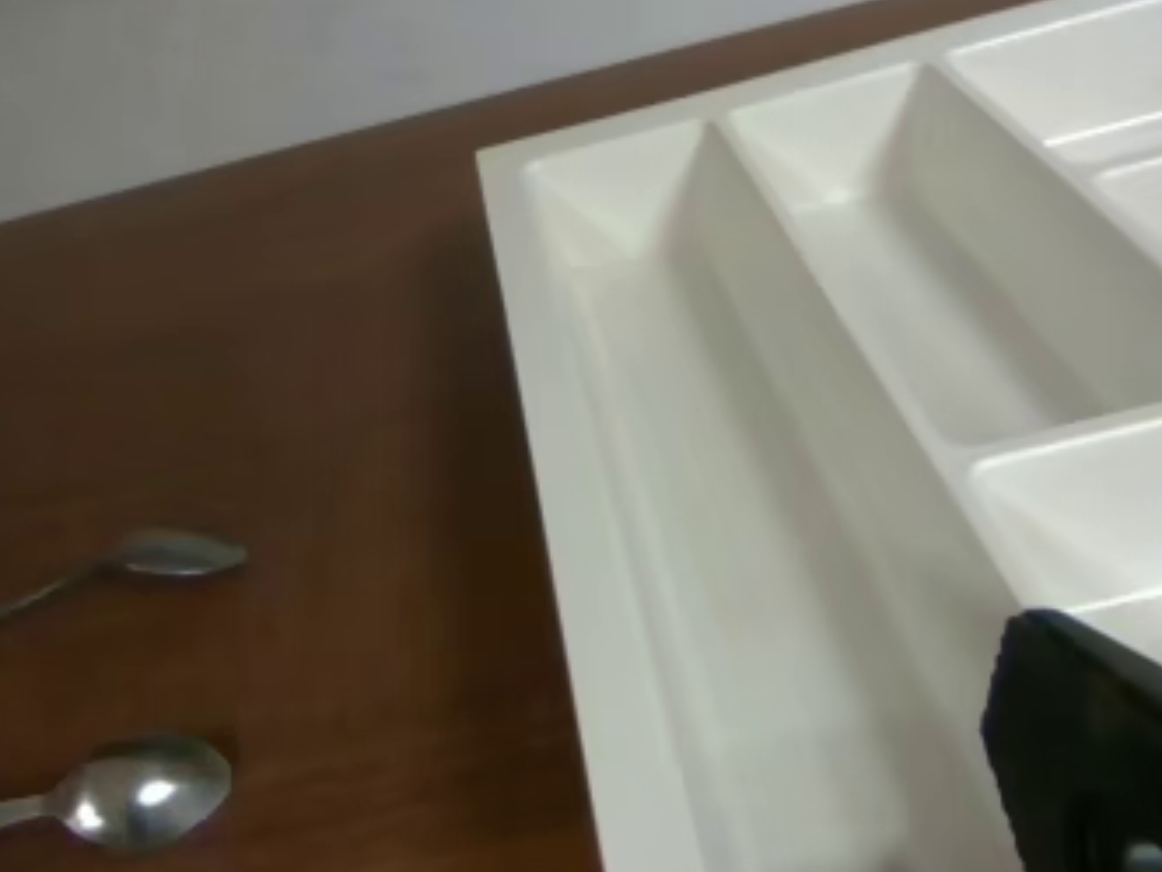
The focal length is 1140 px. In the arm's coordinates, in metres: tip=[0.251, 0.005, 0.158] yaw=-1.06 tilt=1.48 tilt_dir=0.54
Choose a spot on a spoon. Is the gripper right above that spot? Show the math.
Spoon: at (145, 793)
Spot straight below the gripper: below the picture
Offset right in the picture ≈ -0.119 m
Offset up in the picture ≈ 0.108 m
Picture right, in the arm's axes = (cos(yaw), sin(yaw)) = (cos(-1.06), sin(-1.06)) = (0.489, -0.872)
Picture up, in the arm's axes = (-sin(yaw), cos(yaw)) = (0.872, 0.489)
Move = offset right × picture right + offset up × picture up = -0.119 × (0.489, -0.872) + 0.108 × (0.872, 0.489) = (0.036, 0.157) m
Goal = tip + move = (0.251, 0.005) + (0.036, 0.157) = (0.287, 0.162) m
Distance to move = √(0.036² + 0.157²) = 0.161 m
Lined up (within 0.02 m)? 0.161 ≥ 0.02, so no
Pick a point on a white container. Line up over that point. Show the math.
White container: at (1044, 309)
Spot straight below the gripper: below the picture
Offset right in the picture ≈ 0.149 m
Offset up in the picture ≈ 0.235 m
Picture right, in the arm's axes = (cos(yaw), sin(yaw)) = (cos(-1.06), sin(-1.06)) = (0.489, -0.872)
Picture up, in the arm's axes = (-sin(yaw), cos(yaw)) = (0.872, 0.489)
Move = offset right × picture right + offset up × picture up = 0.149 × (0.489, -0.872) + 0.235 × (0.872, 0.489) = (0.278, -0.015) m
Goal = tip + move = (0.251, 0.005) + (0.278, -0.015) = (0.529, -0.010) m
Distance to move = √(0.278² + (-0.015)²) = 0.278 m
Lined up before moving (within 0.02 m)? 0.278 ≥ 0.02, so no
